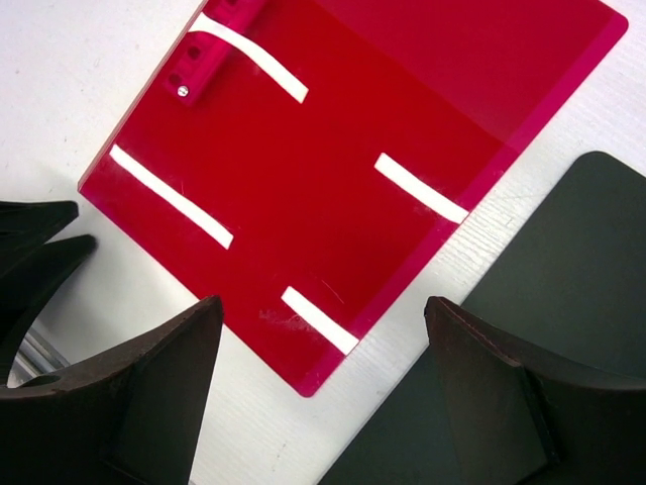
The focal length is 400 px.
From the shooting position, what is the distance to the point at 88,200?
312 millimetres

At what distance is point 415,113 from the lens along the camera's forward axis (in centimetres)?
25.6

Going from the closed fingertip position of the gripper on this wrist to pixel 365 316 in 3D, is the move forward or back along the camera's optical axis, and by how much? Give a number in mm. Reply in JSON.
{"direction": "forward", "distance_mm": 115}

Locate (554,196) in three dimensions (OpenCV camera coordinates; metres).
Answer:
(0.137, -0.030, 0.239)

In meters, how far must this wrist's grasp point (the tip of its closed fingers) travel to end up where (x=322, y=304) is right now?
0.12

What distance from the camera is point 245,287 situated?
283mm

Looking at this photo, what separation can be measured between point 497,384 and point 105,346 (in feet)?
1.02

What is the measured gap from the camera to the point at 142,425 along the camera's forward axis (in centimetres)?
8.5

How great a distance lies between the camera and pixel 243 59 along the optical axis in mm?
282

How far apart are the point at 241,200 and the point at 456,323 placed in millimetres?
203

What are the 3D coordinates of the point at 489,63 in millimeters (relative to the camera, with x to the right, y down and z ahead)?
(101, -114, 246)

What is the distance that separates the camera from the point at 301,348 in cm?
27.4

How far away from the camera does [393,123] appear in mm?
260

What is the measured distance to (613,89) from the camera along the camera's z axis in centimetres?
23.2

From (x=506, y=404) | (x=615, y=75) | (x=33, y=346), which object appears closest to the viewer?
(x=506, y=404)

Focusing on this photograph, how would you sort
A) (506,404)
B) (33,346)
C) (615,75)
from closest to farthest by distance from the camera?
(506,404) → (615,75) → (33,346)

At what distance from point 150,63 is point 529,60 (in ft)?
0.87

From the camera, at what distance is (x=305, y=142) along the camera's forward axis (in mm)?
273

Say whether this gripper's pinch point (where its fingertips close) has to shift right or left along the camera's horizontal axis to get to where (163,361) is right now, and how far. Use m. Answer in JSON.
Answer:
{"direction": "left", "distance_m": 0.038}

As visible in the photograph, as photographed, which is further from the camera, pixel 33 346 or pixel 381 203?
pixel 33 346

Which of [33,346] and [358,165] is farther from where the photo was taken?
[33,346]

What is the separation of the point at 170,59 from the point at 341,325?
234 mm

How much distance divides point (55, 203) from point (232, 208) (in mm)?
121

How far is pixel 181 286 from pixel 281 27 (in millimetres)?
199

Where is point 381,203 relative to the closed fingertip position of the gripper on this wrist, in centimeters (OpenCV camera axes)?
(3.7, -5.1, 11.3)

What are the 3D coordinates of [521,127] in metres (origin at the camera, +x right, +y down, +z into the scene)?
(0.119, -0.072, 0.243)

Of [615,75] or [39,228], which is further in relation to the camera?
[39,228]
